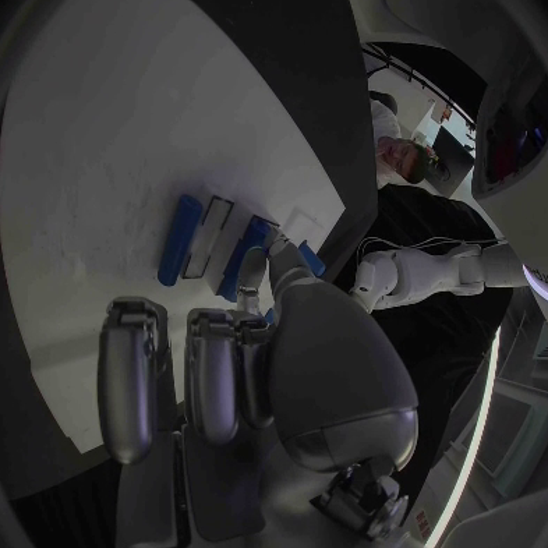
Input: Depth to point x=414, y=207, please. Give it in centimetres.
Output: approx. 114.2 centimetres
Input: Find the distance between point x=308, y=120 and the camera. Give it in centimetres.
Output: approx. 14.2 centimetres
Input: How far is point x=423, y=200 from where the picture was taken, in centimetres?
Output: approx. 111.9 centimetres
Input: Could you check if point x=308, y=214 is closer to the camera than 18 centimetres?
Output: no
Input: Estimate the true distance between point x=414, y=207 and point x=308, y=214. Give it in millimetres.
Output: approx. 1397 millimetres
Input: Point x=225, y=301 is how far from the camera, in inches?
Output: approx. 8.2 inches
